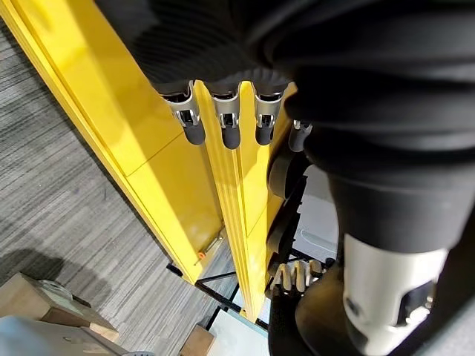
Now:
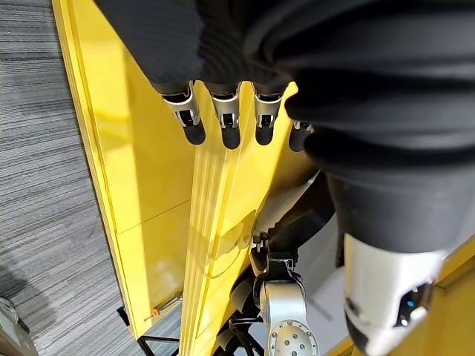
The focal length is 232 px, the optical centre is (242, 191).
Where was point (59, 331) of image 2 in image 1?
[120, 299]
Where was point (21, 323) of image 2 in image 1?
[78, 300]
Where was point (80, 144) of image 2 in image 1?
[41, 89]
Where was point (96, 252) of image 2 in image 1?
[120, 215]
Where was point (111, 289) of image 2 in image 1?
[152, 249]
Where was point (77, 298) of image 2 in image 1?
[123, 264]
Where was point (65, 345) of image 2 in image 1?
[132, 309]
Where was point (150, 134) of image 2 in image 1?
[108, 38]
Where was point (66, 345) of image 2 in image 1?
[132, 309]
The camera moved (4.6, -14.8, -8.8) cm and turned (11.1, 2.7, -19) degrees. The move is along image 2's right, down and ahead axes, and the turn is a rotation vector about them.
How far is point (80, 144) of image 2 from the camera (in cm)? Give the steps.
Same point in image 1: (41, 89)
Lens distortion: small
Corrected for the turn = (41, 89) rotated by (-11.1, -2.7, 19) degrees = (76, 79)
Parallax in y = 79 − 144 = -65 px
Pixels from centre = 79 − 191 = -112 px
Depth = (focal length × move down − pixels from centre × move ahead) / parallax = (232 × (-14.8) − (-112) × (-8.8)) / (-65) = (-3433.6 − 985.6) / (-65) = -4419.2 / (-65) = 68.0 cm
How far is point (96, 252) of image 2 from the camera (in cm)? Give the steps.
Same point in image 1: (120, 215)
Lens distortion: small
Corrected for the turn = (120, 215) rotated by (-11.1, -2.7, 19) degrees = (94, 216)
Parallax in y = 216 − 252 = -36 px
Pixels from centre = 216 − 191 = 25 px
Depth = (focal length × move down − pixels from centre × move ahead) / parallax = (232 × (-14.8) − 25 × (-8.8)) / (-36) = (-3433.6 − (-220)) / (-36) = -3213.6 / (-36) = 89.3 cm
